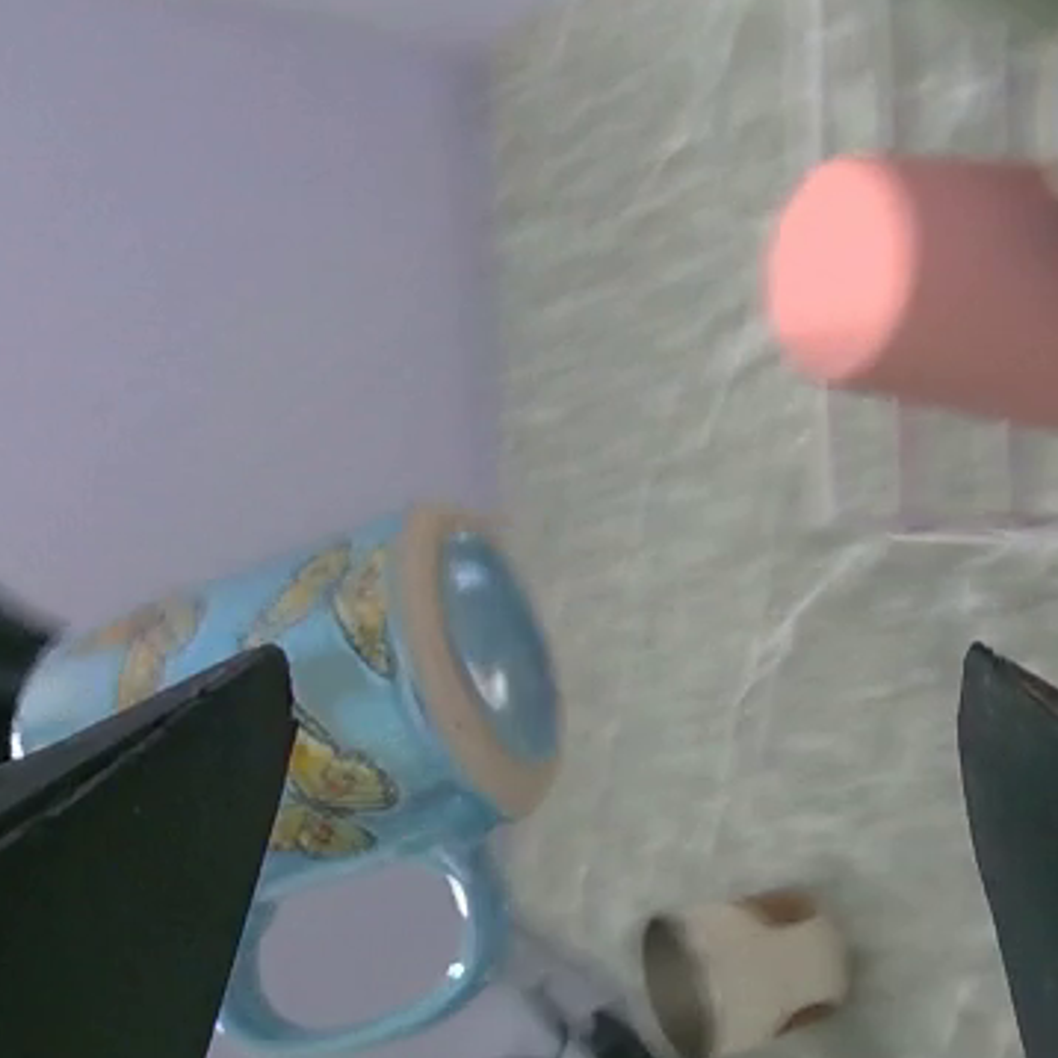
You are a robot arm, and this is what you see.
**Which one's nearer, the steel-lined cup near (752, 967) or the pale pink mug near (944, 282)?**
The pale pink mug.

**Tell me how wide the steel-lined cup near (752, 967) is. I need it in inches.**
Approximately 2.8 in.

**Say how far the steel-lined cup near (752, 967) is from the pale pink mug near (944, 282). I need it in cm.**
Approximately 38.6 cm.

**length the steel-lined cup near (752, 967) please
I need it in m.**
Approximately 0.105 m.

